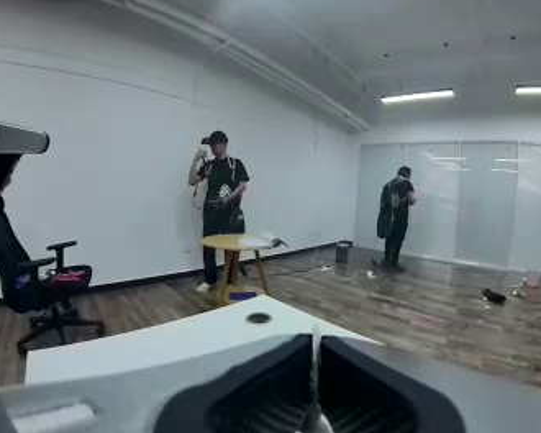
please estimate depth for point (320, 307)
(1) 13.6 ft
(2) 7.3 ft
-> (2) 7.3 ft
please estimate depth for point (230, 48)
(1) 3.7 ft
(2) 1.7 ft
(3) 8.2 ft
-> (3) 8.2 ft
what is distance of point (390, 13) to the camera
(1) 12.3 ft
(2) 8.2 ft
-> (2) 8.2 ft
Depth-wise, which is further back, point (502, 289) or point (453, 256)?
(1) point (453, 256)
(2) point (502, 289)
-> (1) point (453, 256)
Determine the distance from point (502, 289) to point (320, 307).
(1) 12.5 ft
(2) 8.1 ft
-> (2) 8.1 ft
